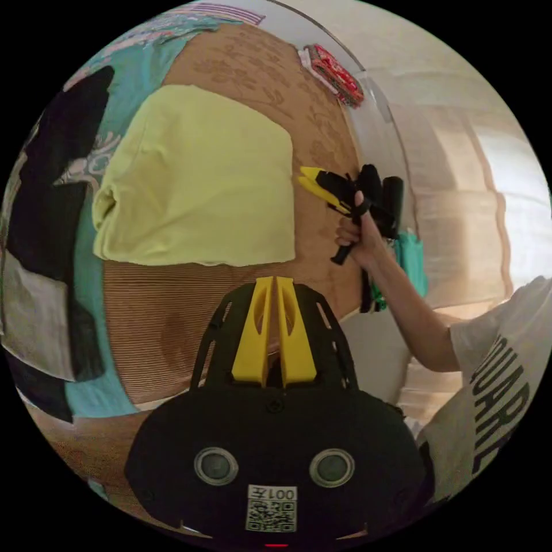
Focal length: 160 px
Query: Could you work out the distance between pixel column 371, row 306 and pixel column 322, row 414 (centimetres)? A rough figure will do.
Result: about 69 cm
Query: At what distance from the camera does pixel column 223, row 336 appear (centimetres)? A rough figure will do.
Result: about 8 cm
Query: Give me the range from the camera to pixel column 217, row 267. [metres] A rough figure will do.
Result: about 0.21 m
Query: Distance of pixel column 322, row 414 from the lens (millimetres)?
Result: about 43 mm
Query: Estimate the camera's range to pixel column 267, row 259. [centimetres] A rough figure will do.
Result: about 27 cm
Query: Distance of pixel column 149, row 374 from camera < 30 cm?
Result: yes
